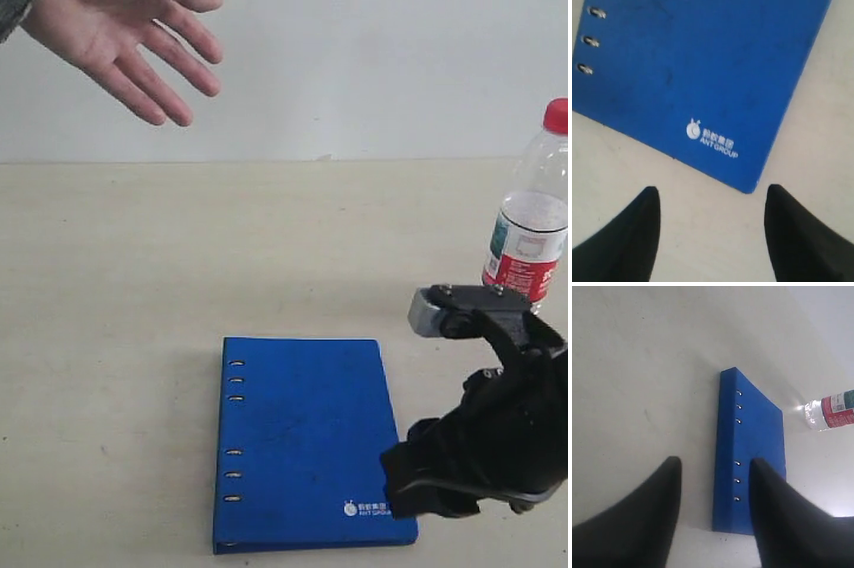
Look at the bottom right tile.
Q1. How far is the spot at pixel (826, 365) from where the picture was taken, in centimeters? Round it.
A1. 74 centimeters.

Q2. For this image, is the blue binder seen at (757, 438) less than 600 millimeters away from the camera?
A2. Yes.

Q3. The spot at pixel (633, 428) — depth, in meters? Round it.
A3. 0.25 meters.

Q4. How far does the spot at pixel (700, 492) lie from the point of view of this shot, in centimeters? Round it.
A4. 29 centimeters.

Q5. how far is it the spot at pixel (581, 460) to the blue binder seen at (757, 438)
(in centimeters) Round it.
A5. 21 centimeters.

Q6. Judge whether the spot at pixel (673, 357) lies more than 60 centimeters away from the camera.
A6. No.

